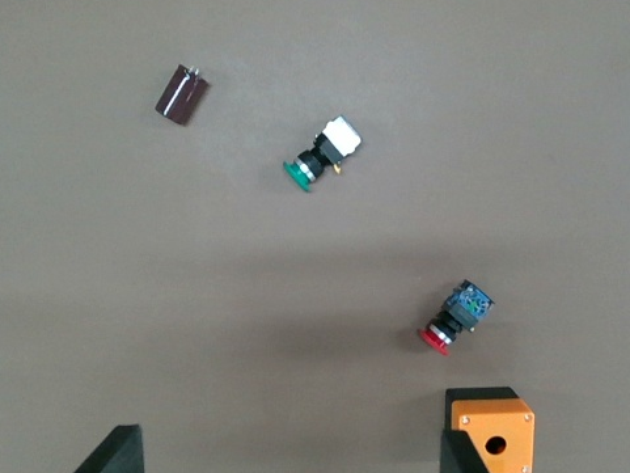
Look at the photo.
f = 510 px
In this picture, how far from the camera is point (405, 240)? About 21.3 in
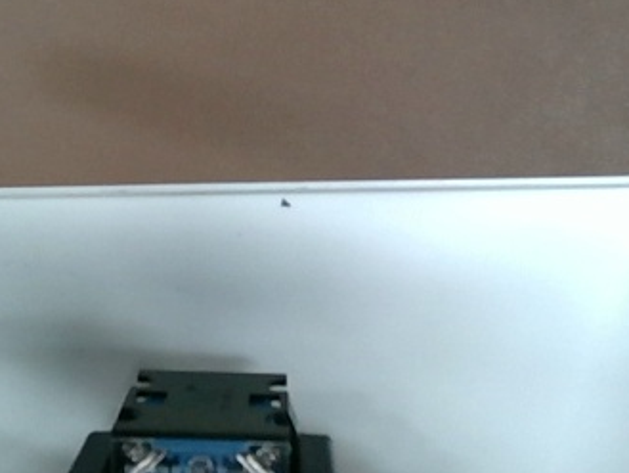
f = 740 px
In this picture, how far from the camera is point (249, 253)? About 8.6 in
